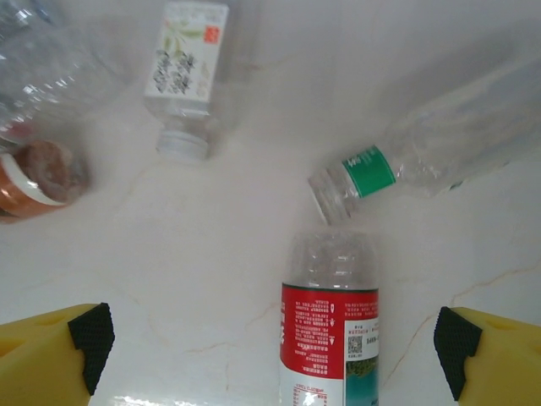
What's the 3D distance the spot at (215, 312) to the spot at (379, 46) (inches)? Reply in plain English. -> My estimate is 10.6 inches.
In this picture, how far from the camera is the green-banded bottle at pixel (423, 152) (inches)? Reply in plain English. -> I'd estimate 8.7 inches.
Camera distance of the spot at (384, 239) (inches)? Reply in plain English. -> 10.5 inches.
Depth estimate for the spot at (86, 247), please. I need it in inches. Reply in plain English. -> Depth: 11.9 inches.
